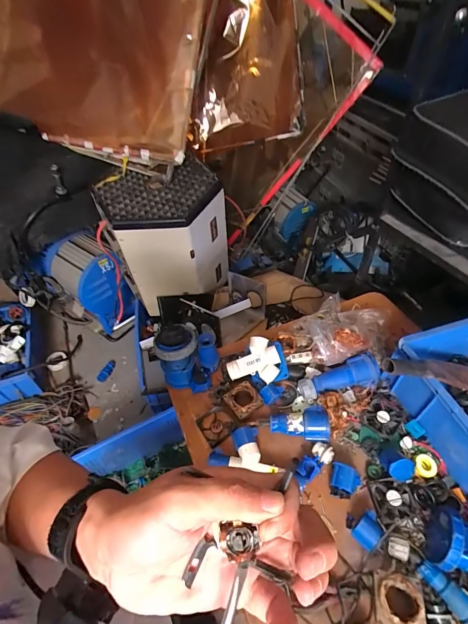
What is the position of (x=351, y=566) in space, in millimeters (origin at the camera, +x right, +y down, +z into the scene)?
(235, 510, 654)

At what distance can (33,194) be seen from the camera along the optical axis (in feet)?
4.520

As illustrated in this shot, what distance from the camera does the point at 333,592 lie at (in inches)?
24.27

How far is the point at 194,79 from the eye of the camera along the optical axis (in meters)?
1.163

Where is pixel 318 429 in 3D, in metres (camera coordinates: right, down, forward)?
(0.208, 0.287, 0.800)

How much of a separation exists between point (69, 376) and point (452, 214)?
1.888m

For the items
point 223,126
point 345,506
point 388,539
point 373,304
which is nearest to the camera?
point 388,539

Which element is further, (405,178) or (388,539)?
(405,178)

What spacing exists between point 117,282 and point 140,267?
1.356 ft

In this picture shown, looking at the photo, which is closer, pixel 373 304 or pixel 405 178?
pixel 405 178

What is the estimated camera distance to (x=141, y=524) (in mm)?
175

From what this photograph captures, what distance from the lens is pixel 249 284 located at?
4.809 feet

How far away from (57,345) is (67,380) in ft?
0.925

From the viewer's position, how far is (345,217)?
5.532ft

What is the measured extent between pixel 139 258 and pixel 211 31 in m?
1.003

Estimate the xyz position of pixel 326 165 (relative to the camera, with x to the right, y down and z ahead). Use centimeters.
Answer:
(58.4, -93.2, 207.0)

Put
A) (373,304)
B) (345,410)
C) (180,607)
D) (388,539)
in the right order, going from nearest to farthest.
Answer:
(180,607), (388,539), (345,410), (373,304)

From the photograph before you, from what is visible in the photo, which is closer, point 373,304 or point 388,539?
point 388,539

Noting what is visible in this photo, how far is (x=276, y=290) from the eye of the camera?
5.277 feet

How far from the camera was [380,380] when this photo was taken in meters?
0.902

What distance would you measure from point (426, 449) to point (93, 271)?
5.068 ft

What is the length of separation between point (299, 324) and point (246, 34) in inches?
52.66

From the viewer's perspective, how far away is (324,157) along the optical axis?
2069mm
